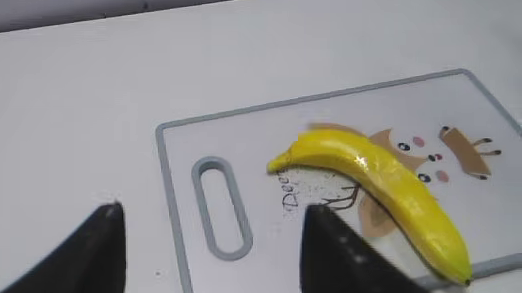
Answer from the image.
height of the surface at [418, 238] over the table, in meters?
0.023 metres

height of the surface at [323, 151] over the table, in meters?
0.030 metres

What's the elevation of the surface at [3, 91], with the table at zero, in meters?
0.000 metres

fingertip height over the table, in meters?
0.284 metres

